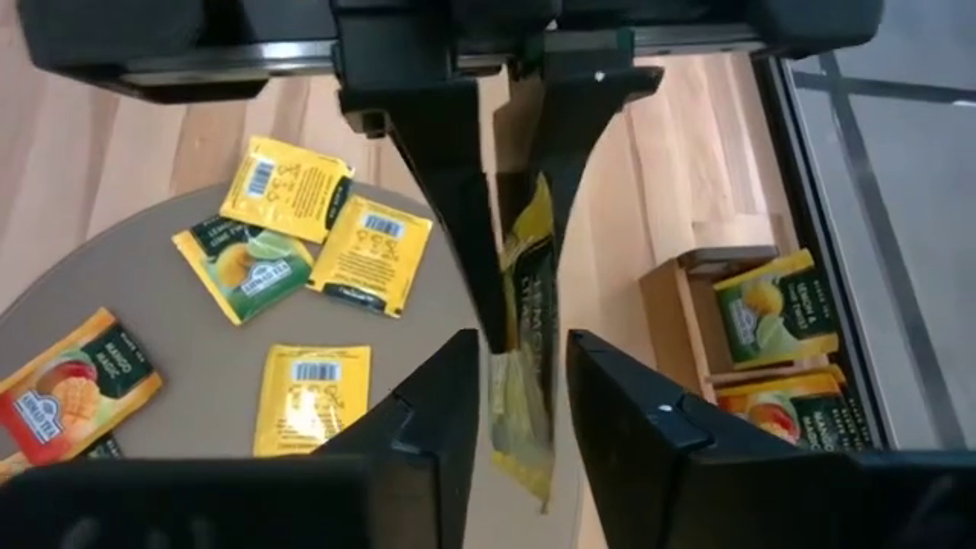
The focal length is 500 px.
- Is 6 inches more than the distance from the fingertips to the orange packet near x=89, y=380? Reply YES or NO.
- NO
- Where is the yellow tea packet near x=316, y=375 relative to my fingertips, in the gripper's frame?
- 4.6 inches to the left, 4.6 inches down, 6.9 inches forward
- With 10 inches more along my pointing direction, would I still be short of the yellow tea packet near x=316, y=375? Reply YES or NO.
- NO
